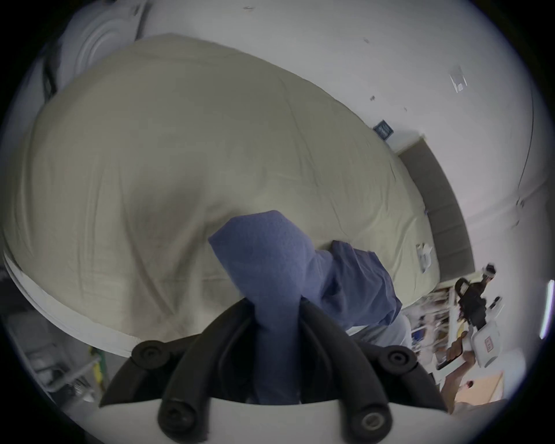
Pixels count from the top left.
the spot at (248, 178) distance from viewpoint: 25cm
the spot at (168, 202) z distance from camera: 18cm
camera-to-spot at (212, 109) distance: 26cm
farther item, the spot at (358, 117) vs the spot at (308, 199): the spot at (358, 117)
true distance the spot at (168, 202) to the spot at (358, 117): 117cm
